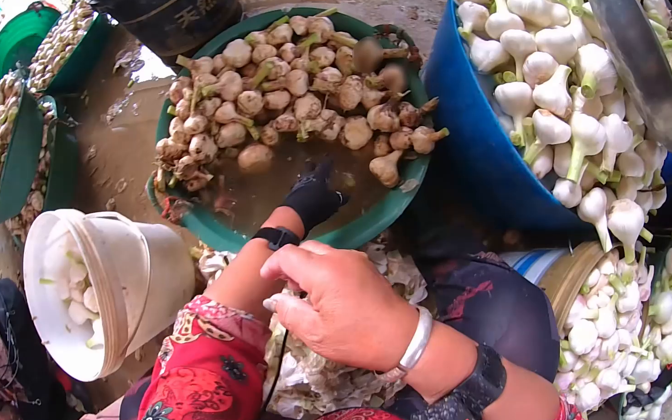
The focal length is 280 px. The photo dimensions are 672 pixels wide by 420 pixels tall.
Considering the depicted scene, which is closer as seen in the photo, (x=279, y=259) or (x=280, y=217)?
(x=279, y=259)

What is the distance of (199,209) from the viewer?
50.7 centimetres

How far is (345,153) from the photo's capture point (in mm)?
538

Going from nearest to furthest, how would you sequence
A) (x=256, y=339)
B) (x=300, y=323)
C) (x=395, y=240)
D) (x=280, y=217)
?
(x=300, y=323), (x=256, y=339), (x=280, y=217), (x=395, y=240)

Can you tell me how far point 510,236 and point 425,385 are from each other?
0.55 metres

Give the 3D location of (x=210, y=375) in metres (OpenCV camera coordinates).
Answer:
(-0.099, 0.129, 0.176)

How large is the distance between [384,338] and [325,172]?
0.33 metres

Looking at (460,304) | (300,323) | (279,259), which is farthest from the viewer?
(460,304)

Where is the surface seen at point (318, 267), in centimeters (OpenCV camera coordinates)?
(-1.1, 3.7, 17.7)

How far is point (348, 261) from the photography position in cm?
17.8

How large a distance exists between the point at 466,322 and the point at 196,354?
0.26 metres

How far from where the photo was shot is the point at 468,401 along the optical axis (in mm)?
142

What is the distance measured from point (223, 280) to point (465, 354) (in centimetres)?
24.1

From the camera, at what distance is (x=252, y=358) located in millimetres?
236

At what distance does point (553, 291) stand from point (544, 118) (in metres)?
0.23

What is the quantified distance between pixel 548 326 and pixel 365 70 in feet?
1.68

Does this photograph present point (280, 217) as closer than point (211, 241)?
Yes

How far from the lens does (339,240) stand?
0.48m

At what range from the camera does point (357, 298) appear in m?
0.16

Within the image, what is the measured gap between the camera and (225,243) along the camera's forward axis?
481 millimetres

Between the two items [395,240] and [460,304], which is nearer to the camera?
[460,304]

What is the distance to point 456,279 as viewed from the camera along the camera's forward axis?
0.34 metres

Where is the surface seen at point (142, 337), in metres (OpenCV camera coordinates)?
(-0.333, 0.216, 0.360)
